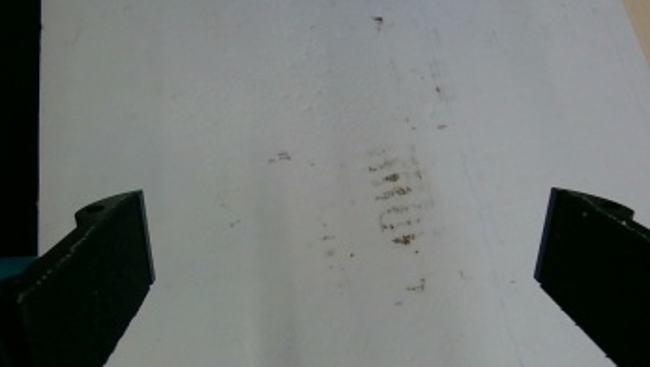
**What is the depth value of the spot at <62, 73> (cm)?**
~27.4 centimeters

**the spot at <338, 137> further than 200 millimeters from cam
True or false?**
true

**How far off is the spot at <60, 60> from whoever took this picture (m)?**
~0.276 meters

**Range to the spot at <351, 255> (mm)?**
~281 millimeters

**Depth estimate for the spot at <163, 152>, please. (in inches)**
~10.8 inches

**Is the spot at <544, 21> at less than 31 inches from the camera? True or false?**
true

